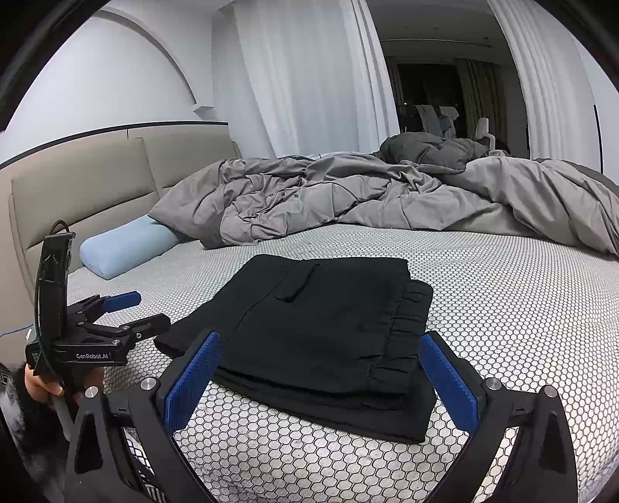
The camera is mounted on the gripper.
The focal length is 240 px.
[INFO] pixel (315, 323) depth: 24.1 centimetres
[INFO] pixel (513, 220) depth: 47.1 centimetres
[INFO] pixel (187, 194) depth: 89.1 centimetres
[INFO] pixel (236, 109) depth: 168.4 centimetres
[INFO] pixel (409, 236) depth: 57.1 centimetres
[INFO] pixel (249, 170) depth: 94.1 centimetres
